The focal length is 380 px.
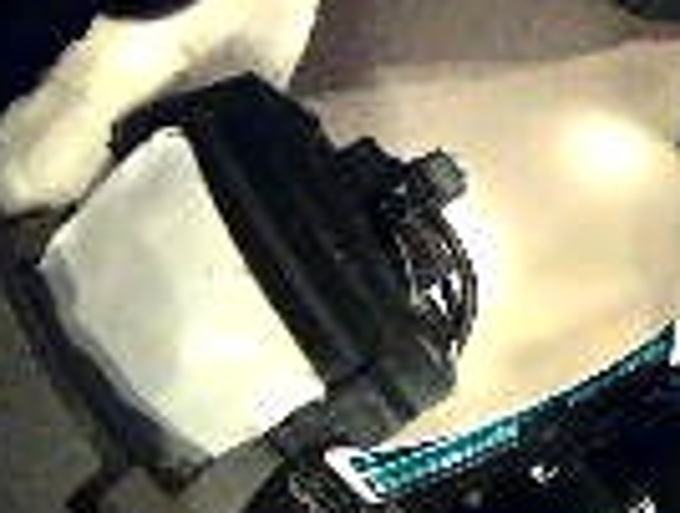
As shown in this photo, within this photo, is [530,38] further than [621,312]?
No

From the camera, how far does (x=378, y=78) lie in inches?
4.49

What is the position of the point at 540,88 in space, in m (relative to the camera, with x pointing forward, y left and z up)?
(0.119, -0.072, 0.061)

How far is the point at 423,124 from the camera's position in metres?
0.122

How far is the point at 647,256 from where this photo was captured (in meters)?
0.162

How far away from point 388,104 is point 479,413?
0.163m

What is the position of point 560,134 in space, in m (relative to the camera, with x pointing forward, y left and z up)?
(0.128, -0.085, 0.047)

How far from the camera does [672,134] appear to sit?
0.132 metres

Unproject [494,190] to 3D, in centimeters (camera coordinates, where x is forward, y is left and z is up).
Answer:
(13.5, -5.8, 2.4)

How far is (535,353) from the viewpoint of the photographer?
0.581 feet

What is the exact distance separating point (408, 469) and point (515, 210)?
0.256m

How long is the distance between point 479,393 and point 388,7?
177 mm

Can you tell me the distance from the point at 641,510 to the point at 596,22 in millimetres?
339

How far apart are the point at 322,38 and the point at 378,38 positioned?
0.018 m

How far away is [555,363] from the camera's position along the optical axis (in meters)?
0.184

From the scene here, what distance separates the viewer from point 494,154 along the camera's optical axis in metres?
0.129

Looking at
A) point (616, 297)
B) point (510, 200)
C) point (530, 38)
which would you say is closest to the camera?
point (530, 38)

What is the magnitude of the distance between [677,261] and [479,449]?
226 mm

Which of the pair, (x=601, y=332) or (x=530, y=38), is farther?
(x=601, y=332)

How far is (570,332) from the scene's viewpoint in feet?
0.576

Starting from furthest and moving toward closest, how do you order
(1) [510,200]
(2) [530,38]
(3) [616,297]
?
(3) [616,297] > (1) [510,200] > (2) [530,38]

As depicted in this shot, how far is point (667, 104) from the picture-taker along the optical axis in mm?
125

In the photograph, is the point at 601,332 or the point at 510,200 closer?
the point at 510,200
